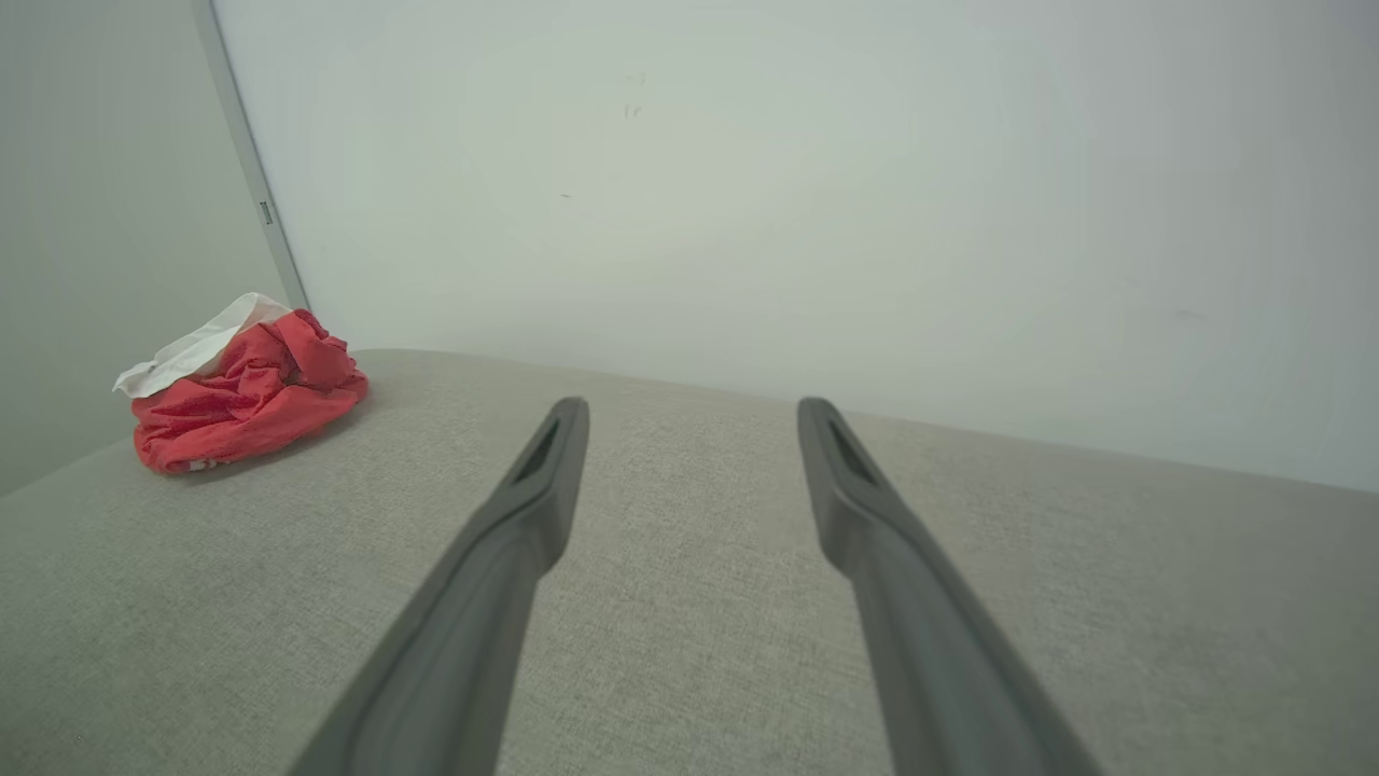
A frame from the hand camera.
Give me a length estimate for the red garment. Roughly is fine. Tell me briefly.
=> Lengthwise, the red garment comes in at around 7 inches.
